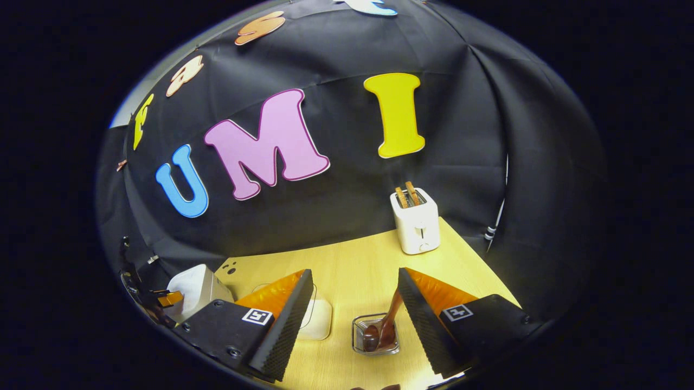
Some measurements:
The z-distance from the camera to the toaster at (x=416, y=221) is 408 mm.
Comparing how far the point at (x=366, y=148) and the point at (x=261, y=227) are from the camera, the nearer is the point at (x=366, y=148).
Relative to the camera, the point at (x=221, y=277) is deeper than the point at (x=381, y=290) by 205 mm.
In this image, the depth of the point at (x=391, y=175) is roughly 530 mm.
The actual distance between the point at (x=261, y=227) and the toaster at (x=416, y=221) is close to 532 mm.
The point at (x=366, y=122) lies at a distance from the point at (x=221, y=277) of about 932 mm.
